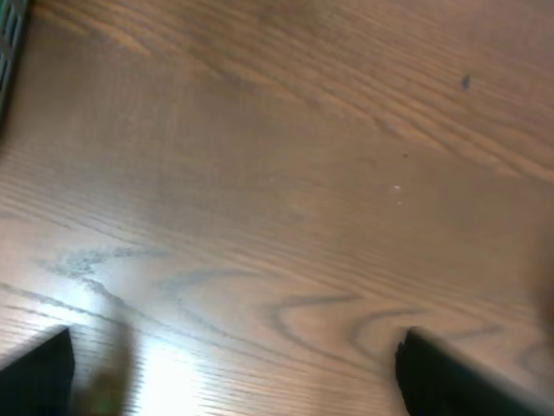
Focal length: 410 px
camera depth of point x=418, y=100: 46.0 cm
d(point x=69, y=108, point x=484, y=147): 45.2 cm
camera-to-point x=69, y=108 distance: 36.1 cm
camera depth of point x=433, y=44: 45.9 cm
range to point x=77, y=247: 37.5 cm
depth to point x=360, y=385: 47.6 cm
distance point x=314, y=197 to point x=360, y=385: 22.5 cm
